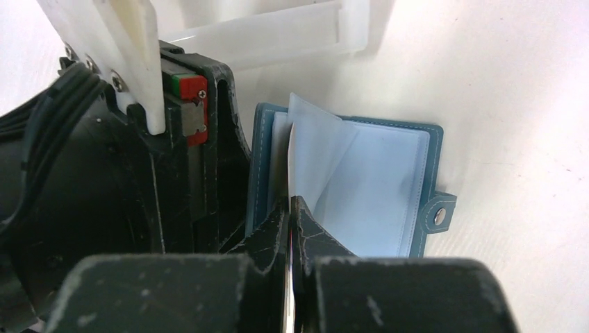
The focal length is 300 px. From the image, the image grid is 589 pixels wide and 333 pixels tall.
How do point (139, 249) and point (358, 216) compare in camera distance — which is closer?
point (139, 249)

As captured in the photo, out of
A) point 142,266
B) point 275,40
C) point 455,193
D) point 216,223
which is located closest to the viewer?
point 142,266

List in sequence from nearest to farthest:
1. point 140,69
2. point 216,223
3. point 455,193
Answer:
point 140,69 → point 216,223 → point 455,193

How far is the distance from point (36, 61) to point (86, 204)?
19.5cm

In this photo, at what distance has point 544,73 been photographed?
178 millimetres

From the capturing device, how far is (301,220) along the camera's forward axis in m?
0.106

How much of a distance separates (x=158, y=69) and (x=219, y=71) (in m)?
0.018

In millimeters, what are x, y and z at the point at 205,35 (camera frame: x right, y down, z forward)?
(-48, -73, 163)

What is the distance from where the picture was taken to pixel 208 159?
0.301ft

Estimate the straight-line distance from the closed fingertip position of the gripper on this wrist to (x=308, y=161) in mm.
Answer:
30

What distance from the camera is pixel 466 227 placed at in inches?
7.67

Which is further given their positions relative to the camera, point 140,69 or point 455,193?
point 455,193

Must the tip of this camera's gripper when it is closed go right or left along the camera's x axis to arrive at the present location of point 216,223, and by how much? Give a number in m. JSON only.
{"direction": "left", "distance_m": 0.026}

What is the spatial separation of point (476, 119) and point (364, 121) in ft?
0.228

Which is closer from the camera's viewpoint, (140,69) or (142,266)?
(142,266)

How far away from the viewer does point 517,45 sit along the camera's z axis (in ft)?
0.583

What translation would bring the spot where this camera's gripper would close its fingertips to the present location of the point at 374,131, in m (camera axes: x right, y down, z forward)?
(0.053, -0.039, 0.039)

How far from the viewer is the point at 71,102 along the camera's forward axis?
0.083 metres

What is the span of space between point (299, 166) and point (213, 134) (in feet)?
0.250

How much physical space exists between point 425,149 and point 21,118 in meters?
0.189

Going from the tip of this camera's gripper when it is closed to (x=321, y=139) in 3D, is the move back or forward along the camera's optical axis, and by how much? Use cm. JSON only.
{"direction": "forward", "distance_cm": 3.1}

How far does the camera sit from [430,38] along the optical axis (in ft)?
0.597

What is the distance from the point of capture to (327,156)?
18.6cm

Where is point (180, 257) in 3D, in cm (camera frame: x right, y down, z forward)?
(-1.3, 1.0, 3.5)

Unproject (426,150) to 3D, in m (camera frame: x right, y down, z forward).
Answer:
(0.082, -0.011, 0.185)

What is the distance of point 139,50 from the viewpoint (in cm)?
7.5

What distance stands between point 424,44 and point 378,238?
0.125 meters
